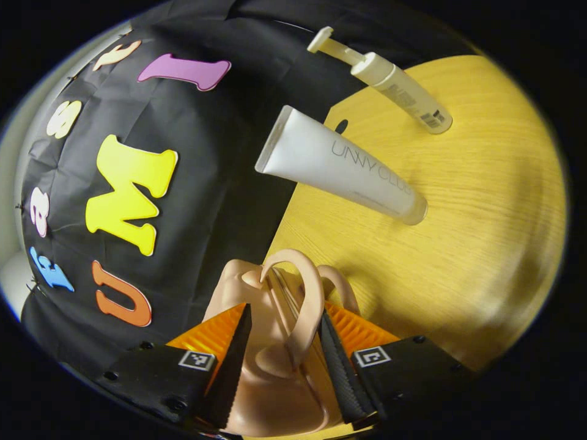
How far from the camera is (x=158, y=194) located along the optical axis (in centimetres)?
41.1

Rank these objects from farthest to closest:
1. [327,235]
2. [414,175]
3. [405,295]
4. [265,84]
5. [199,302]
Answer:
[199,302], [265,84], [327,235], [414,175], [405,295]

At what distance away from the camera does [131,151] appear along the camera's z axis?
0.357 m

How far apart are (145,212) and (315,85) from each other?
646 millimetres

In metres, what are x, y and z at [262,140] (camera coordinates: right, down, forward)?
(-0.081, -0.238, 0.469)

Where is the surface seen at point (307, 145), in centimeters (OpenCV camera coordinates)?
(1.0, -5.5, 11.6)

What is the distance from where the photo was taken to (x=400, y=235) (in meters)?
0.209

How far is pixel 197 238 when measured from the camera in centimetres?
47.3

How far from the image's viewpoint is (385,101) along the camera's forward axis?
0.310 metres

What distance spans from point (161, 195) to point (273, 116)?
385mm

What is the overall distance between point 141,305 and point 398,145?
0.874 m

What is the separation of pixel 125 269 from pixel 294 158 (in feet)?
2.160

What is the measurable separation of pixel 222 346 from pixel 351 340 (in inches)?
2.57

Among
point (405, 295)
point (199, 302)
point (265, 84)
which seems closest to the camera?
point (405, 295)

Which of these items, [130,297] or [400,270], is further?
[130,297]

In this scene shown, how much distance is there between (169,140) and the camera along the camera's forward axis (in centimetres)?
38.8

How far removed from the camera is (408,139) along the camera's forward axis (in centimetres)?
24.0

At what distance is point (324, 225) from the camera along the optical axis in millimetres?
374

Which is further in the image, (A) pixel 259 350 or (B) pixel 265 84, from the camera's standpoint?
(B) pixel 265 84

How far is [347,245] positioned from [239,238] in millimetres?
320

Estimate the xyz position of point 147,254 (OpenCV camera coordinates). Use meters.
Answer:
(-0.422, 0.113, 0.435)

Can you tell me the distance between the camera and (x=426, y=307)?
13.9 centimetres
